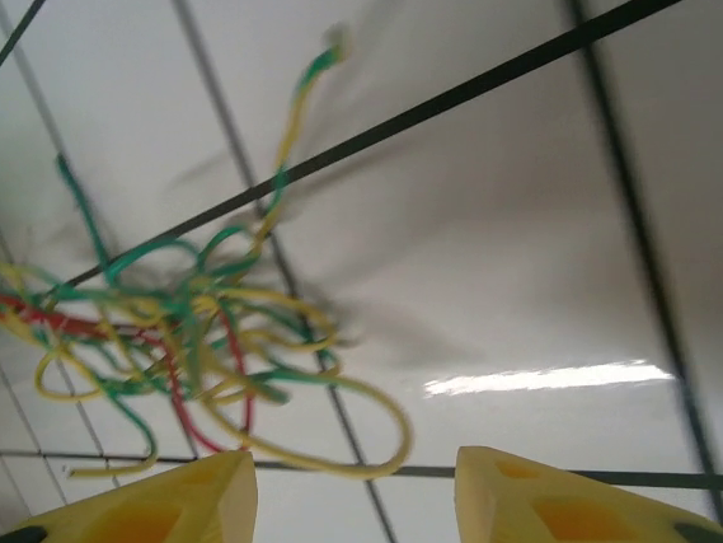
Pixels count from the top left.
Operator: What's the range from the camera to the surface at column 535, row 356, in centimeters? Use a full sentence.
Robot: Seen from the camera, the surface at column 535, row 356 lies at a depth of 12.6 centimeters.
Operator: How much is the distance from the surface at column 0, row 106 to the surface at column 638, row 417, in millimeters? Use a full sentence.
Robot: Taking depth into account, the surface at column 0, row 106 and the surface at column 638, row 417 are 281 millimeters apart.
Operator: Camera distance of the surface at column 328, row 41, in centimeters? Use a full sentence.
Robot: The surface at column 328, row 41 has a depth from the camera of 13.0 centimeters.
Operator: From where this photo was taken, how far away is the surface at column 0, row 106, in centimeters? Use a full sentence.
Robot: The z-distance from the camera to the surface at column 0, row 106 is 22.8 centimeters.
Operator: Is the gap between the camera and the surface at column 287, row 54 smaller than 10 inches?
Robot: yep
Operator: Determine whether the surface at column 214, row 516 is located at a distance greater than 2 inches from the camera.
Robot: yep
